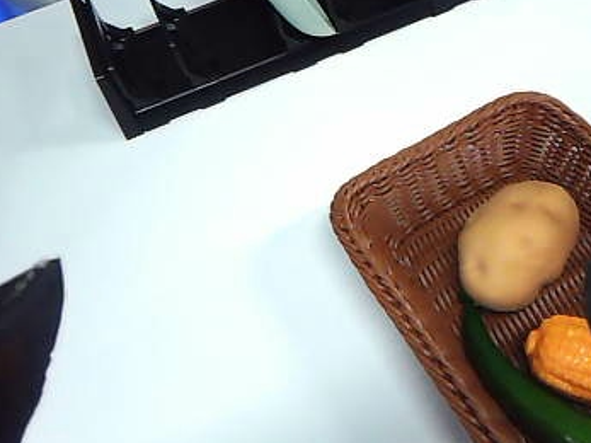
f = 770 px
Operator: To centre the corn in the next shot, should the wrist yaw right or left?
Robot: right
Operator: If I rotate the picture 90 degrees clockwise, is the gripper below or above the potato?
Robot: above
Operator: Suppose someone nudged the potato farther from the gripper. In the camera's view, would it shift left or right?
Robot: right
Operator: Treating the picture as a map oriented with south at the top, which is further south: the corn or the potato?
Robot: the potato
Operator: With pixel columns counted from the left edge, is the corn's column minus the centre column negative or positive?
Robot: positive
